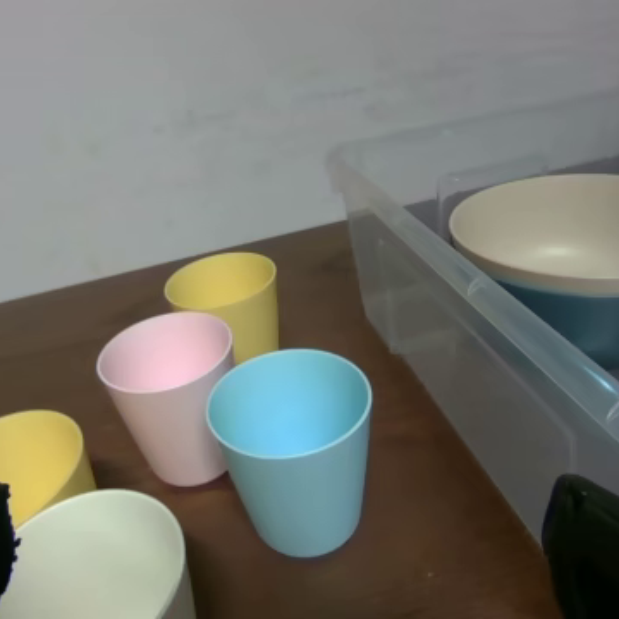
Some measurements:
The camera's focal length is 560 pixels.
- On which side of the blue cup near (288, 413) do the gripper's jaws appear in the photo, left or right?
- left
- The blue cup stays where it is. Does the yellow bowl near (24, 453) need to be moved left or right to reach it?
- right
